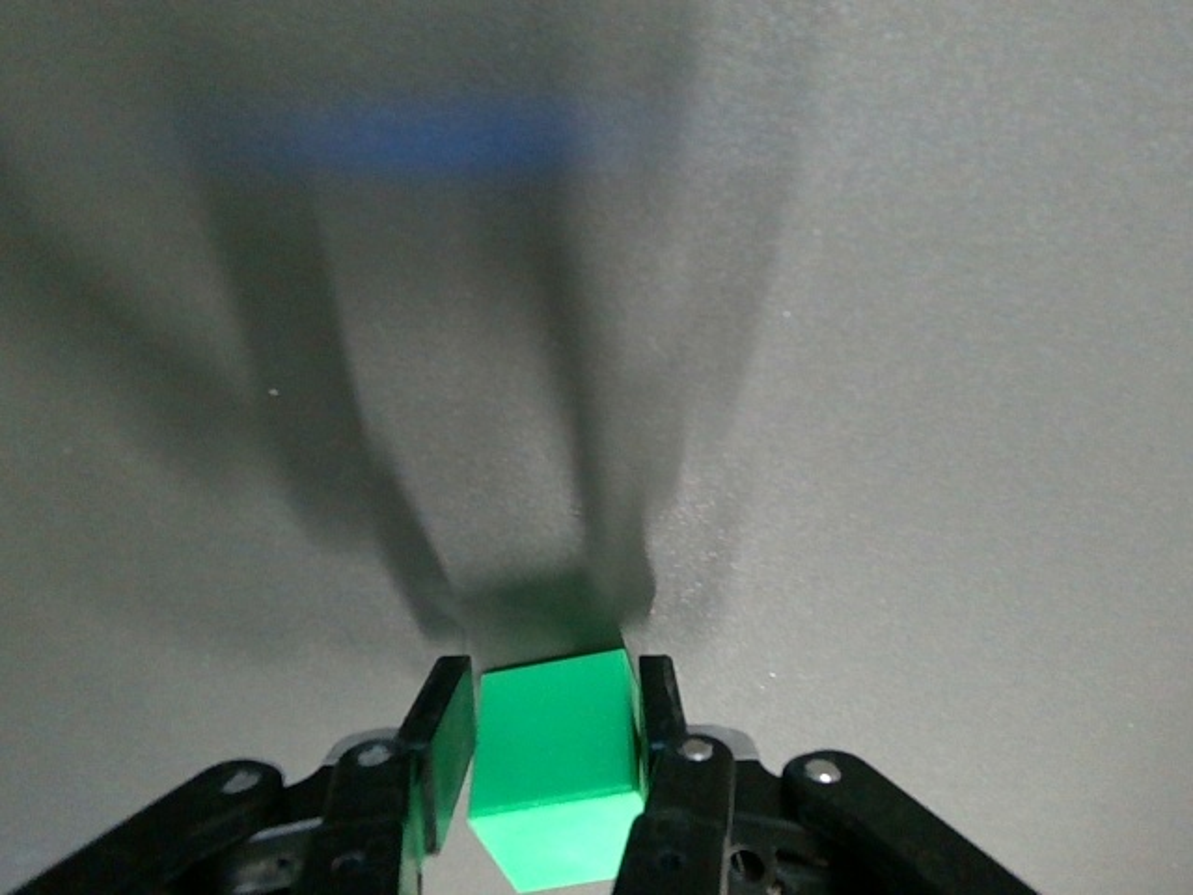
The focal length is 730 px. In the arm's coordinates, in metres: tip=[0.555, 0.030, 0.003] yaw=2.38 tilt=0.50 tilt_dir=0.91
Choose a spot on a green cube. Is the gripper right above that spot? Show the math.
Green cube: at (554, 765)
Where the gripper would land: (556, 728)
Offset right in the image ≈ 0.000 m
Offset up in the image ≈ 0.016 m, after correcting for the viewing angle (in raw pixels, the point is below the landing spot)
Image right, in the arm's axes = (cos(yaw), sin(yaw)) = (cos(2.38), sin(2.38)) = (-0.724, 0.690)
Image up, in the arm's axes = (-sin(yaw), cos(yaw)) = (-0.690, -0.724)
Move = offset right * image right + offset up * image up = 0.000 * (-0.724, 0.690) + 0.016 * (-0.690, -0.724) = (-0.011, -0.012) m
Target = tip + move = (0.555, 0.030) + (-0.011, -0.012) = (0.544, 0.018) m
Distance to move = sqrt((-0.011)^2 + (-0.012)^2) = 0.016 m
Lined up (within 0.02 m)? 0.016 < 0.02, so yes
